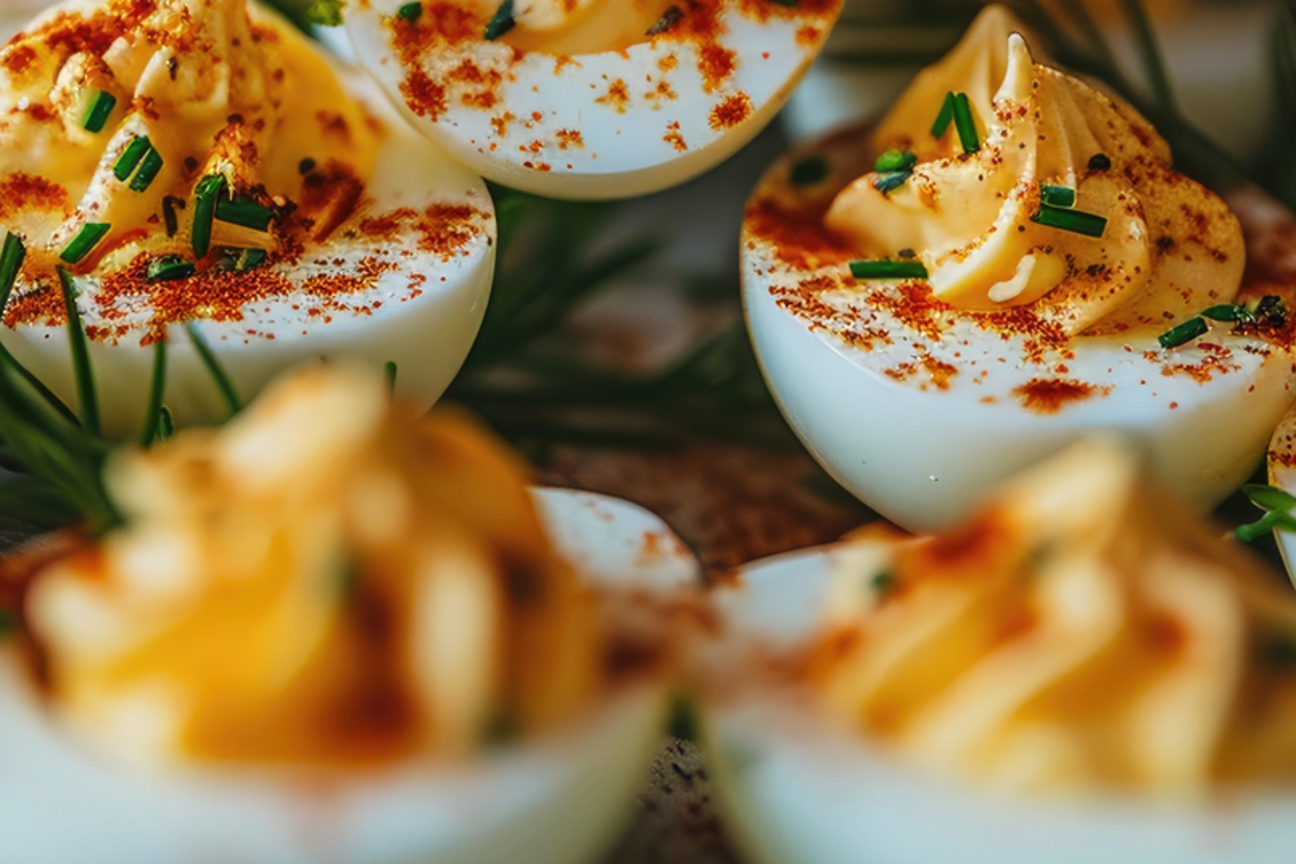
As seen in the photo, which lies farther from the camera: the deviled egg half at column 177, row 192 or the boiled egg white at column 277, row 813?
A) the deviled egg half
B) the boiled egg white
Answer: A
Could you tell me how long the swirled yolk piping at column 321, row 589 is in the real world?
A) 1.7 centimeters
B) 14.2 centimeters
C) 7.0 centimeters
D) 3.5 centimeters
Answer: D
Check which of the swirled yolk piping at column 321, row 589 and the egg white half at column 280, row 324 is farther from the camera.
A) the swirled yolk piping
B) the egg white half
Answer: B
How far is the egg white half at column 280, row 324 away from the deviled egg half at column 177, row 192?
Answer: 1.7 centimeters
